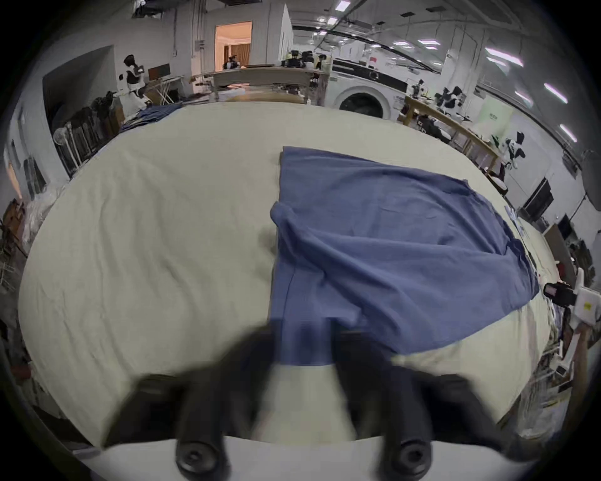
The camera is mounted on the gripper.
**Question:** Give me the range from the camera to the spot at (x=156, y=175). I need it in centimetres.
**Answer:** about 24.1 cm

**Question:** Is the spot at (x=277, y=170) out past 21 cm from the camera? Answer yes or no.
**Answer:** yes

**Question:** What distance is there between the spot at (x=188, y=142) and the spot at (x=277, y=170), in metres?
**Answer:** about 0.264 m

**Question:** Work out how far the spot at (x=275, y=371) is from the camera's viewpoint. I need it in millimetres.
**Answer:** about 118 mm

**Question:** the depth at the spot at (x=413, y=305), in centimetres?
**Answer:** about 15.4 cm

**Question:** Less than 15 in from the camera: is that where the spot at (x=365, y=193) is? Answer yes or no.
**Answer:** yes

